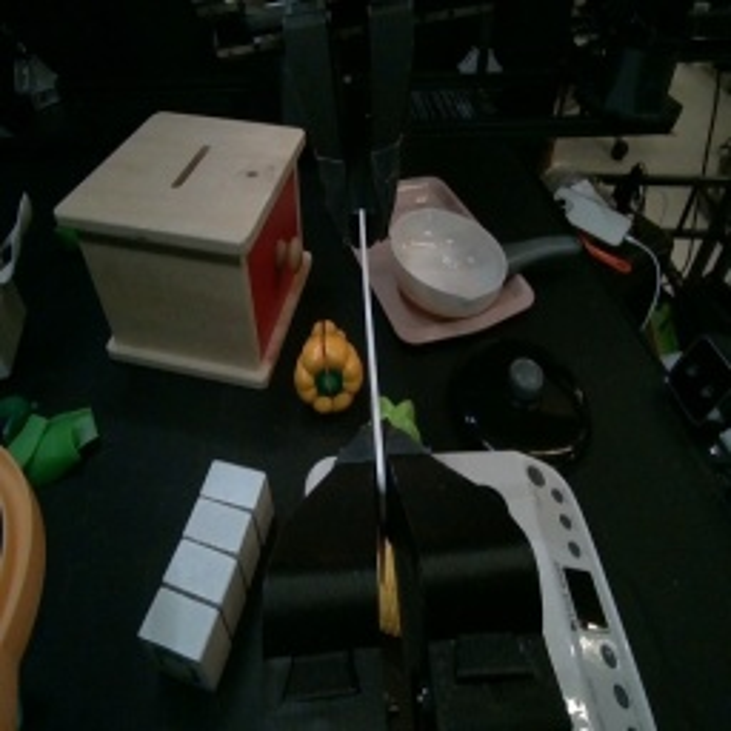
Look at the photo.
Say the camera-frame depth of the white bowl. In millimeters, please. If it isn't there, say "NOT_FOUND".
513 mm.

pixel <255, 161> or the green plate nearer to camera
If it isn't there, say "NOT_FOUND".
NOT_FOUND

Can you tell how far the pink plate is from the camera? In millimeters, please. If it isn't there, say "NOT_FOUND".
465 mm.

